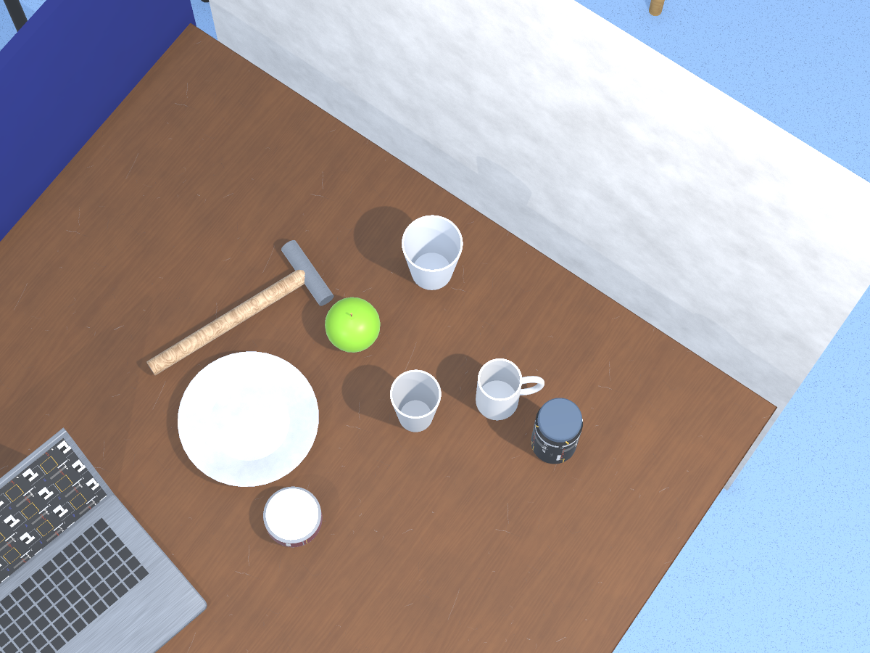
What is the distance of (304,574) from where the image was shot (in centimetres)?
248.9

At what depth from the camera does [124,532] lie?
249.5 centimetres

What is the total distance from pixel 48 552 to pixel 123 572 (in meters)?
0.116

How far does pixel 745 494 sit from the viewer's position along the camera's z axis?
10.689 ft

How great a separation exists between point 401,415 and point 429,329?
0.201 meters

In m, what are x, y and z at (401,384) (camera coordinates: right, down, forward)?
(-0.050, 0.086, 2.505)

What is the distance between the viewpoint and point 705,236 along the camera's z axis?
2.421m

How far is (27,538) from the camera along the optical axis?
7.992 ft

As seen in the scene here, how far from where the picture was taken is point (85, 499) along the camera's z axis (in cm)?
247.5

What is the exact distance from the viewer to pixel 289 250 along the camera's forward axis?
2635mm

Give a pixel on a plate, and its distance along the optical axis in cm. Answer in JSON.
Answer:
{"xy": [248, 419], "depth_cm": 256.4}

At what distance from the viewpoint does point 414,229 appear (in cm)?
257.5

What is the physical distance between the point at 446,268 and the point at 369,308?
133 mm

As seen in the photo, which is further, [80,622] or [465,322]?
[465,322]

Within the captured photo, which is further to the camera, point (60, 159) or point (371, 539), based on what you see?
point (60, 159)

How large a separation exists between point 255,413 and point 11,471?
0.399m

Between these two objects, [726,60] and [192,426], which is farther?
[726,60]

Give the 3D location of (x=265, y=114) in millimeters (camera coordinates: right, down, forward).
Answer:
(-273, -342, 2742)
